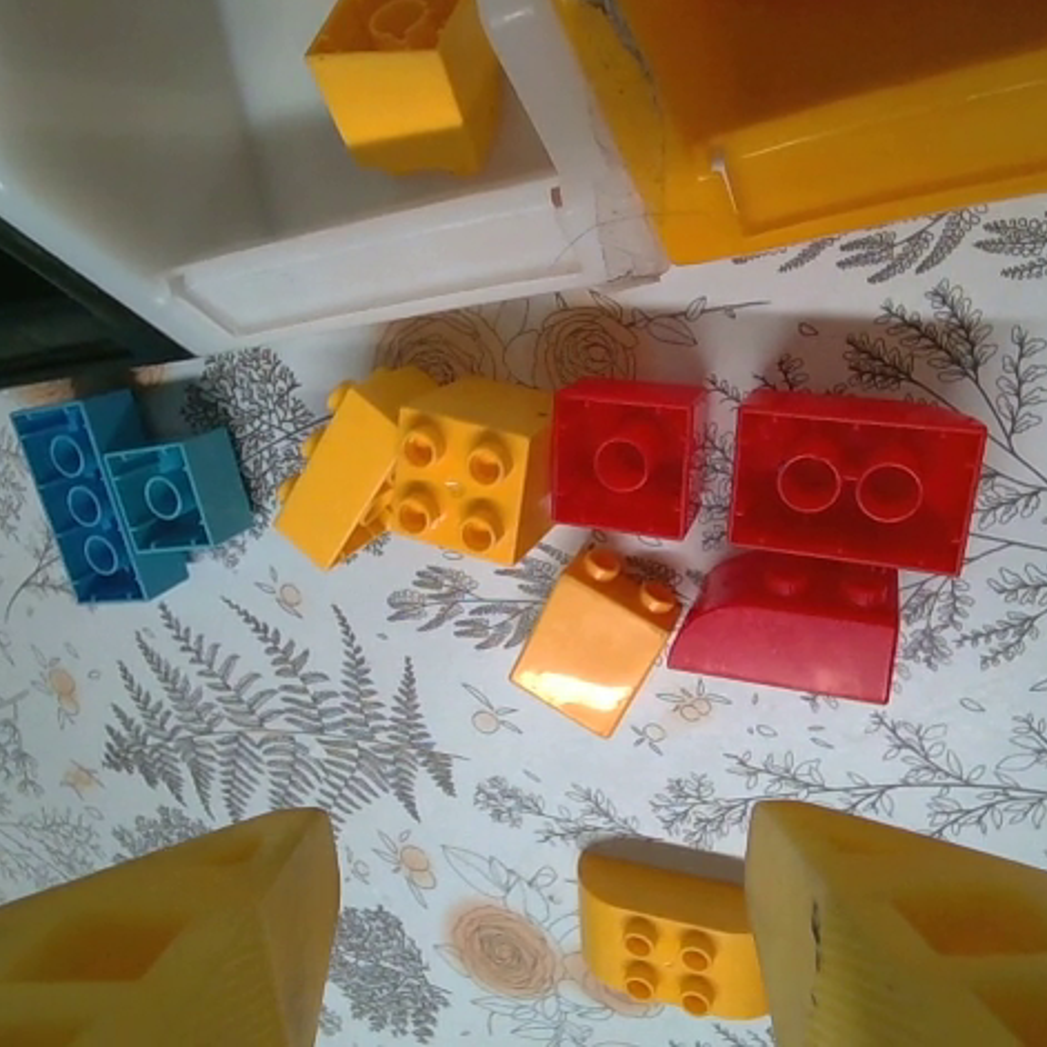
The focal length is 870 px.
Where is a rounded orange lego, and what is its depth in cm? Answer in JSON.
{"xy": [667, 932], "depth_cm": 23.9}
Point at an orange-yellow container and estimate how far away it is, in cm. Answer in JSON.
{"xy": [881, 90], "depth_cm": 13.7}
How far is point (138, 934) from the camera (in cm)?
7.1
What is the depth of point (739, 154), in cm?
14.4
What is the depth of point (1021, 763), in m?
0.208
